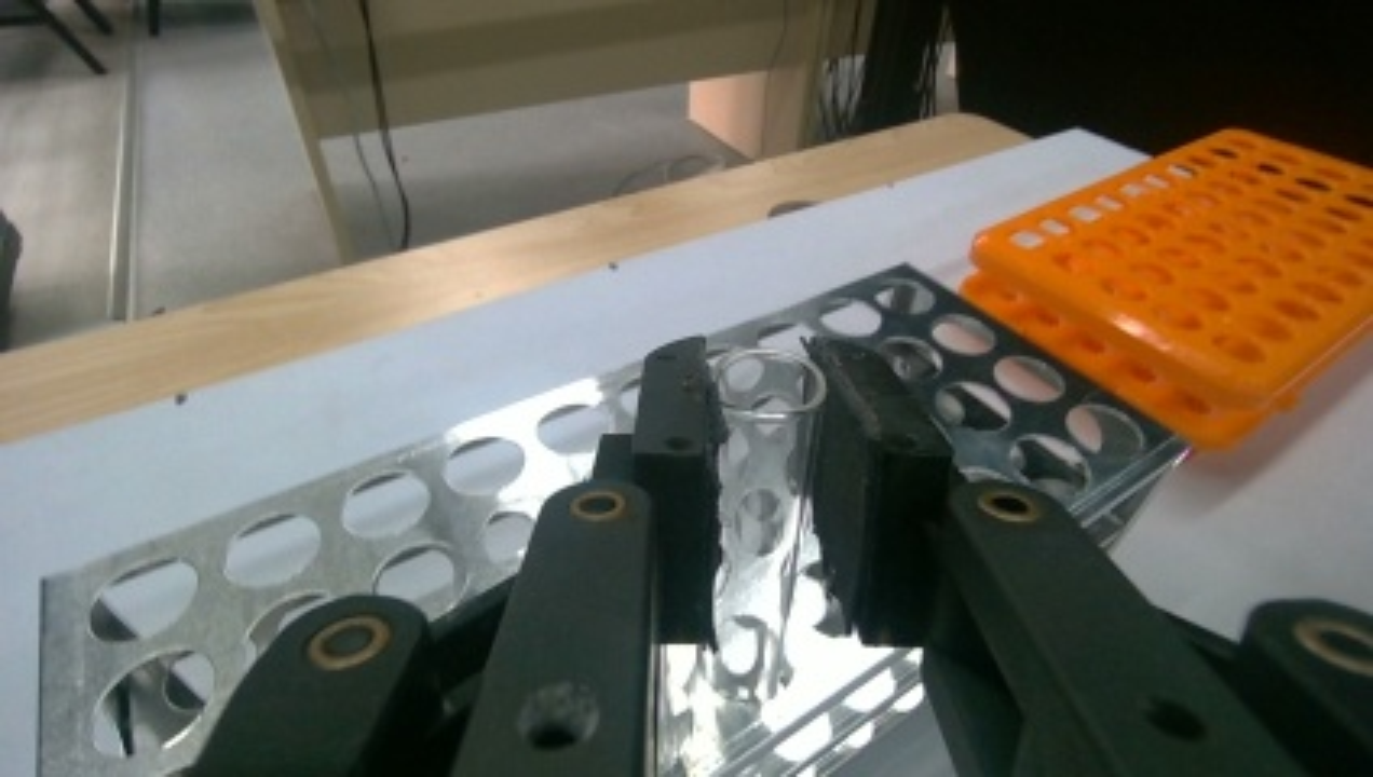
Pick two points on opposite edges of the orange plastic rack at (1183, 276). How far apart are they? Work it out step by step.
Actual span ≈ 12.7 cm
Opposite edges: (1092, 185), (1345, 348)
Apparent span = sqrt((1345 - 1092)^2 + (348 - 185)^2) = 301 px
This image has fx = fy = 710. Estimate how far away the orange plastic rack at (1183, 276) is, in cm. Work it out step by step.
Distance from the camera = focal length * actual span / apparent span = 710 * 12.7 / 301 = 30.0 cm
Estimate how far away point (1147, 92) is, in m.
1.028
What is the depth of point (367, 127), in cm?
133.3
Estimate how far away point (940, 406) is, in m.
0.185
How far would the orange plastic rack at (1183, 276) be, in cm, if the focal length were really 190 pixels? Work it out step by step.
Distance from the camera = focal length * actual span / apparent span = 190 * 12.7 / 301 = 8.0 cm
